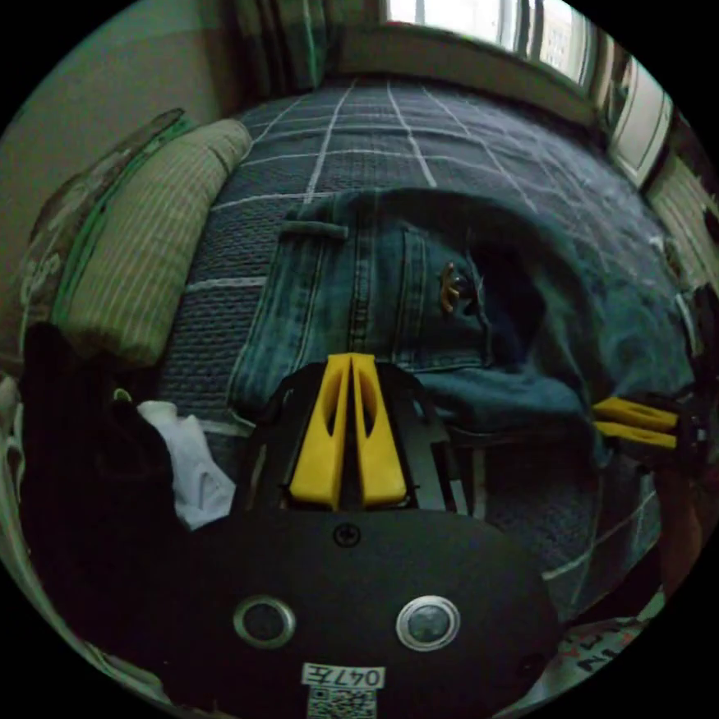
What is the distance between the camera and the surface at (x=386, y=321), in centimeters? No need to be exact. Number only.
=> 19
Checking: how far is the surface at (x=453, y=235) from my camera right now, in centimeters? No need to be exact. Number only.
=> 21
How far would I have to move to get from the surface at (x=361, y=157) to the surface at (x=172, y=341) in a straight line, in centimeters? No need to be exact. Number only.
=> 43
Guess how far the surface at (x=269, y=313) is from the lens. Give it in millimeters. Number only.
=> 181
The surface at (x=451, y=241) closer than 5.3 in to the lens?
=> Nope
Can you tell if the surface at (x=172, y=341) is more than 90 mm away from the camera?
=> Yep
